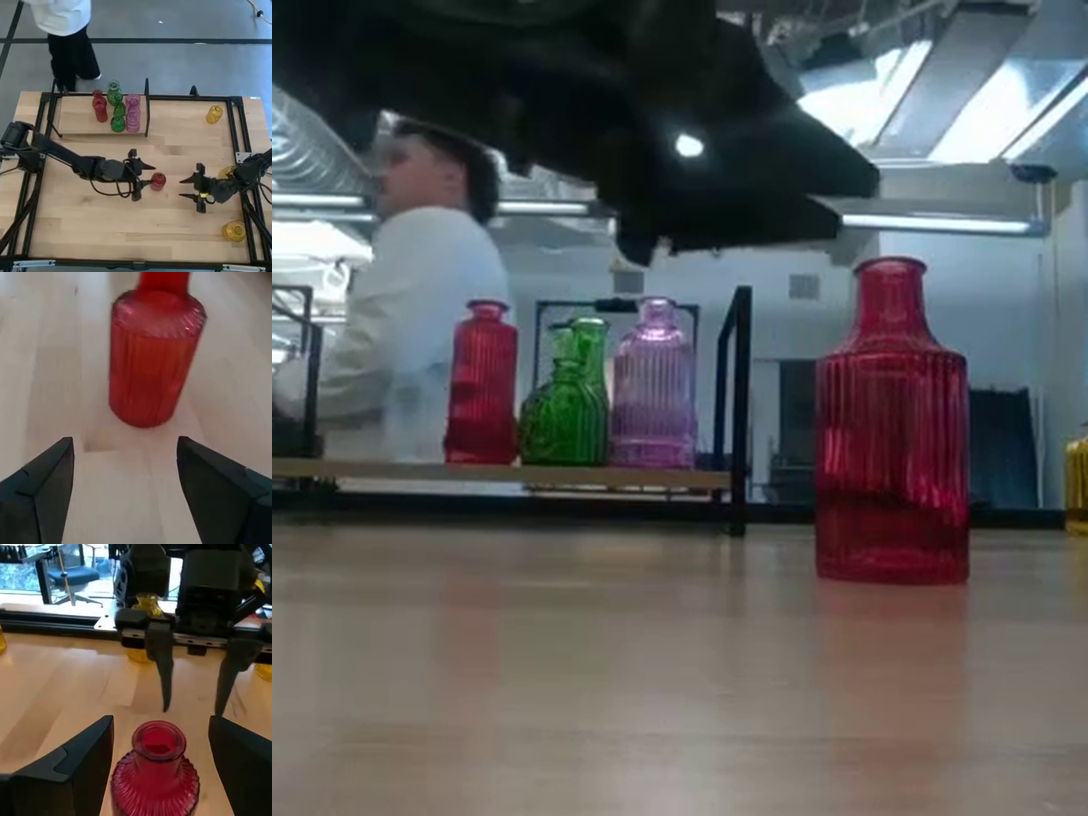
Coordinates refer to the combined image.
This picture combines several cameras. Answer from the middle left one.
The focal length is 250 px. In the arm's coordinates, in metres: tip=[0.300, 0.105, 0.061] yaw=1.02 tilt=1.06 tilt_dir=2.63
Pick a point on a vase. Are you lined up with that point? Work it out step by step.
Vase: at (156, 355)
Where the gripper would land if it went straight down: (125, 503)
Error right in the image ~ 0.022 m
Error up in the image ~ 0.065 m
Image right, in the arm's axes = (cos(yaw), sin(yaw)) = (cos(1.02), sin(1.02)) = (0.523, 0.852)
Image up, in the arm's axes = (-sin(yaw), cos(yaw)) = (-0.852, 0.523)
Move = error right * image right + error up * image up = 0.022 * (0.523, 0.852) + 0.065 * (-0.852, 0.523) = (-0.044, 0.053) m
Target = tip + move = (0.300, 0.105) + (-0.044, 0.053) = (0.256, 0.158) m
Distance to move = sqrt((-0.044)**2 + 0.053**2) = 0.069 m
Lined up (within 0.02 m)? 0.069 >= 0.02, so no
